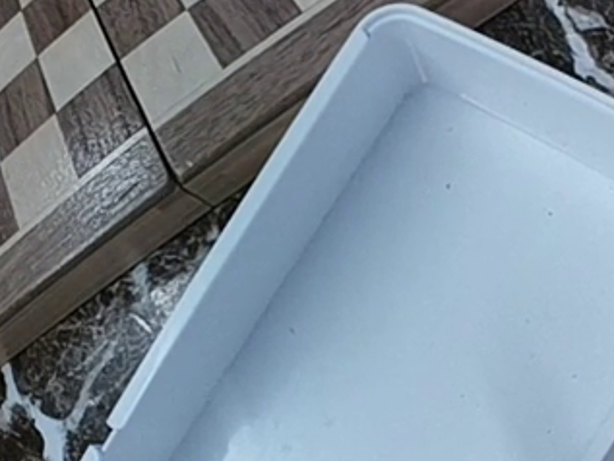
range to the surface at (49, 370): 22.3 centimetres
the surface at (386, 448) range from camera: 17.3 centimetres
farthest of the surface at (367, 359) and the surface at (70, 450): the surface at (70, 450)
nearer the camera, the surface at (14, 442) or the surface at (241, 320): the surface at (241, 320)
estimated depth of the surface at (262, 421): 18.7 centimetres
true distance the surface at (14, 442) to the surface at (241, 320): 11.0 centimetres
